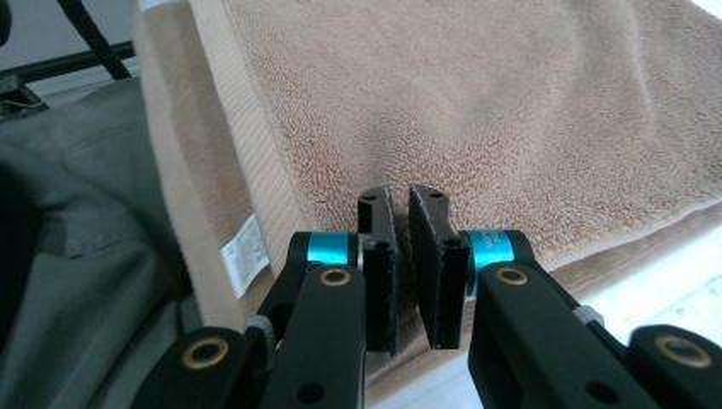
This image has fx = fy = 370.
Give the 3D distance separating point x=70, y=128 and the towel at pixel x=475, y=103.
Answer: My estimate is 14.4 in.
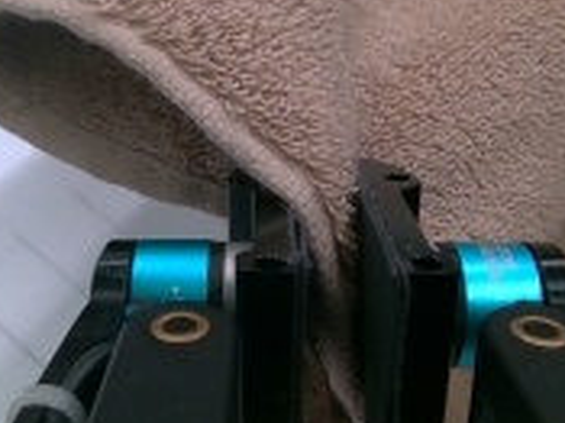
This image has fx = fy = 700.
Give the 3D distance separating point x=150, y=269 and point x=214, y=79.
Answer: My estimate is 1.3 in.
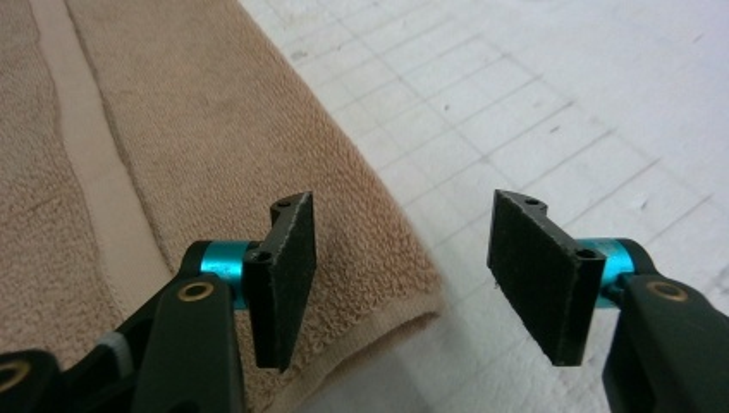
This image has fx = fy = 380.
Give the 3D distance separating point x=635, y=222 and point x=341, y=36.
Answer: My estimate is 6.1 in.
